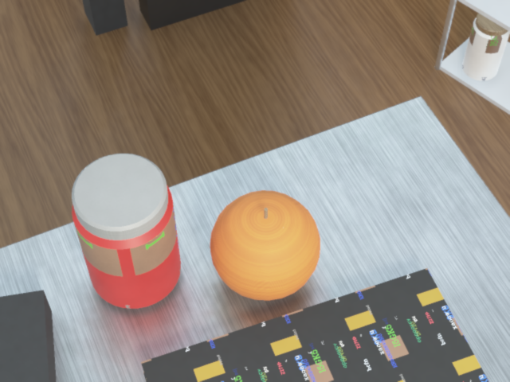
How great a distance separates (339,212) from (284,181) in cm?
5.2

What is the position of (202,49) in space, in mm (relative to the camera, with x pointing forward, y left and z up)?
(2044, 117, 312)

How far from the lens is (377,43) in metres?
2.06

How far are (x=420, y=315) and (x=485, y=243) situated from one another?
9.5 cm

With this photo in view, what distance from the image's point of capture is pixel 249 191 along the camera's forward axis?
0.74 metres

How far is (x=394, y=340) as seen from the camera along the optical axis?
25.45 inches

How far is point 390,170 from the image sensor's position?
75.2 cm

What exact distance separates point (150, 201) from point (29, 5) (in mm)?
1644

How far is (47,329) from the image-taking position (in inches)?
25.27

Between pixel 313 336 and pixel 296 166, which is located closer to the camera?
pixel 313 336

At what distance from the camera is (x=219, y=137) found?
74.95 inches

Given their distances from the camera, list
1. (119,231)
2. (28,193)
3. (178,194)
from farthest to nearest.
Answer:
1. (28,193)
2. (178,194)
3. (119,231)

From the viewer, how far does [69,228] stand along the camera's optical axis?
2.362 ft

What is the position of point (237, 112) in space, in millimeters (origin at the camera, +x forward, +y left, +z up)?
(1941, 38, 165)

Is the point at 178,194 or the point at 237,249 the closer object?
the point at 237,249

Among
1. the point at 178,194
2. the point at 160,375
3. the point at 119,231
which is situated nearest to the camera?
the point at 119,231

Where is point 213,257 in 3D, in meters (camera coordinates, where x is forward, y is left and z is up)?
(0.656, 0.030, -0.047)

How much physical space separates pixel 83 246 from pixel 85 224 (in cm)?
3.3

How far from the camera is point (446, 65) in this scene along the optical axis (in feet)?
6.58

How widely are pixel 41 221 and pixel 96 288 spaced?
1149 mm

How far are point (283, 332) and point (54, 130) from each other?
1.36 metres

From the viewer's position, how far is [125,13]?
2050 mm
